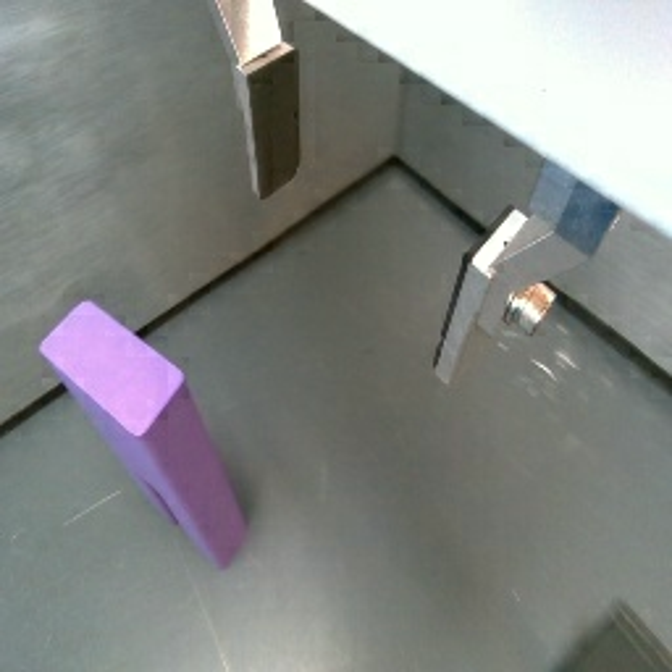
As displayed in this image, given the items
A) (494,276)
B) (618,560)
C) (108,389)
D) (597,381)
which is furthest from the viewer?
(597,381)

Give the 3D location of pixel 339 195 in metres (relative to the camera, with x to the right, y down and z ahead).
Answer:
(0.010, -0.088, 0.336)

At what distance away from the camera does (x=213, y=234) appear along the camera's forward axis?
0.928ft

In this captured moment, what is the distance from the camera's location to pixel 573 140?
2.50 inches

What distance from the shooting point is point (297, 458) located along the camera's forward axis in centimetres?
22.5

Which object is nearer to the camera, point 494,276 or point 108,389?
point 494,276

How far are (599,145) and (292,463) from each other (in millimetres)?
188

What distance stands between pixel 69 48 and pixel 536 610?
321 millimetres

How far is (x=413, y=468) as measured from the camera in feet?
0.716

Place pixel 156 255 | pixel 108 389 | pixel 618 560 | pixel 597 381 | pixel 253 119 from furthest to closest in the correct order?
pixel 156 255 > pixel 597 381 > pixel 618 560 > pixel 253 119 > pixel 108 389

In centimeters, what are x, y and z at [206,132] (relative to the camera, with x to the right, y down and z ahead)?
(-8.1, -10.3, 27.2)

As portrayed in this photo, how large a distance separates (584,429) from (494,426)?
4.8 cm

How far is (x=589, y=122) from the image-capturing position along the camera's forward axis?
0.200 feet

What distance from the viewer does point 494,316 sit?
114 millimetres

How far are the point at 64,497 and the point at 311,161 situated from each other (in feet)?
0.748

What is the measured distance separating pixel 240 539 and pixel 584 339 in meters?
0.221

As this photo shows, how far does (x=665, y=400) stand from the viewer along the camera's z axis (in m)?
0.229

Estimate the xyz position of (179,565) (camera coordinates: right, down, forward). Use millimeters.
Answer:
(-73, 84, 201)

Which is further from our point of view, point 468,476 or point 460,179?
point 460,179

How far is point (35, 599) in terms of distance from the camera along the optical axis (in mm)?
197

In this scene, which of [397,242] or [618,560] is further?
[397,242]

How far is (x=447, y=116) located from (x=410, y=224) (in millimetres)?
67

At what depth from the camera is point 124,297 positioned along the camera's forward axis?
26.2cm
